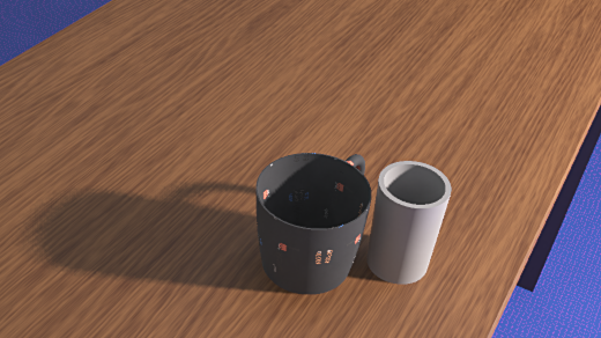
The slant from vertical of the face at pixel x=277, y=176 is 2°.
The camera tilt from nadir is 50°.
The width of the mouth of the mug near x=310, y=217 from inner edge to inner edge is 88 mm.
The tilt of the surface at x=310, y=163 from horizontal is 88°.
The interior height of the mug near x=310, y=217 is 76 mm.
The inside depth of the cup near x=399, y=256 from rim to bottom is 86 mm.
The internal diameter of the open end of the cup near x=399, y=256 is 48 mm.
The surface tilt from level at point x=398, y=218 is 89°.
